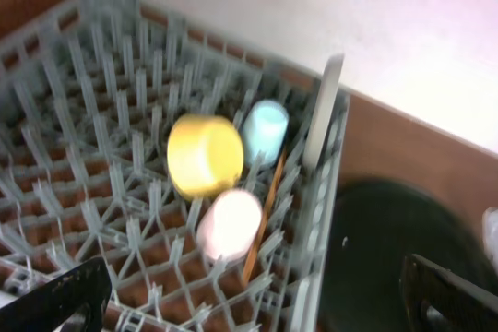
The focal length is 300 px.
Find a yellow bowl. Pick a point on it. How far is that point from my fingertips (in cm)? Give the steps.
Where the fingertips would meet: at (254, 272), depth: about 9.5 cm
Yellow bowl: at (205, 144), depth: about 36.4 cm
Forward = object depth - fingertip depth = 36.4 - 9.5 = 26.9 cm
Right of the fingertips: about -6.3 cm
Down from the fingertips: about -6.1 cm
Straight-line distance = sqrt(forward^2 + right^2 + down^2) = sqrt(26.9^2 + (-6.3)^2 + (-6.1)^2) = 28.3 cm
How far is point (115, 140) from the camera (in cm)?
45.2
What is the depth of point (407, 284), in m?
0.093
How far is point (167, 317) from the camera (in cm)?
35.5
